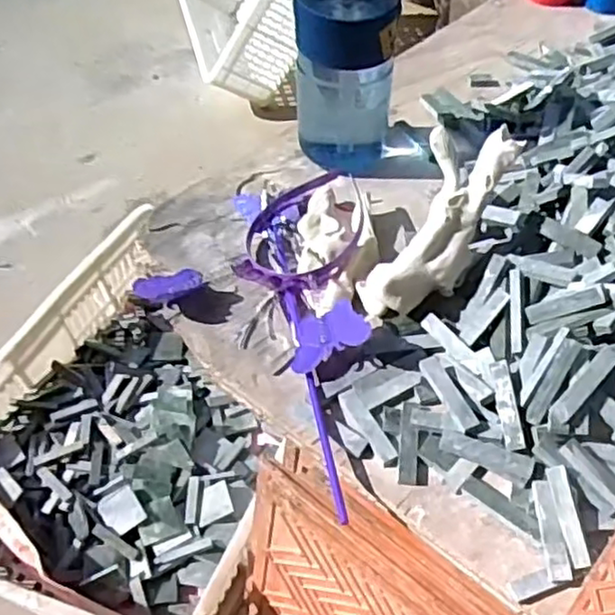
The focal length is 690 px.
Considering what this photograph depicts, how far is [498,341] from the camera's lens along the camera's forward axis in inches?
19.82

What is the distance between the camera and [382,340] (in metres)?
0.525

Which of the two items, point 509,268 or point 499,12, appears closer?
point 509,268

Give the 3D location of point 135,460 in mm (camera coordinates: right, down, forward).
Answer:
(-221, 197, 894)

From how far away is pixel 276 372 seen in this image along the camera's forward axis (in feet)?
1.699

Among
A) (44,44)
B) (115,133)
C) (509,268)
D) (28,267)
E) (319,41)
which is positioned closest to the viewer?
(509,268)

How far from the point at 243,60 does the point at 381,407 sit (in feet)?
3.492

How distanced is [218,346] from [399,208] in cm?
21.6

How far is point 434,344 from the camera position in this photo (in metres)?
0.521

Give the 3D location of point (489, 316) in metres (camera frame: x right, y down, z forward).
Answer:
(0.134, 0.007, 0.504)

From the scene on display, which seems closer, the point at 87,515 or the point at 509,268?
the point at 509,268

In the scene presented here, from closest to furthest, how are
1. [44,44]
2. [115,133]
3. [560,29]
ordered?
[560,29], [115,133], [44,44]

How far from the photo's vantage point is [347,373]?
1.668ft

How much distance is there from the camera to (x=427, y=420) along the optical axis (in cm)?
46.7

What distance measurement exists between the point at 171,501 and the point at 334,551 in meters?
0.317

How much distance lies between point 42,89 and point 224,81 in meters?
0.351

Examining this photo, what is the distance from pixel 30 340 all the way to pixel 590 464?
730 millimetres

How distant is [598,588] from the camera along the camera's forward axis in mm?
385

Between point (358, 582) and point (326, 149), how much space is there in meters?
0.405

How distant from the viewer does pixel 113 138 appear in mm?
1355

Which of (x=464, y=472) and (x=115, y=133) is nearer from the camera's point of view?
(x=464, y=472)

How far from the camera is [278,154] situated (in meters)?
0.676

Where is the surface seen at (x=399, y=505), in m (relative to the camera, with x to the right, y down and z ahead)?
(0.062, 0.132, 0.450)
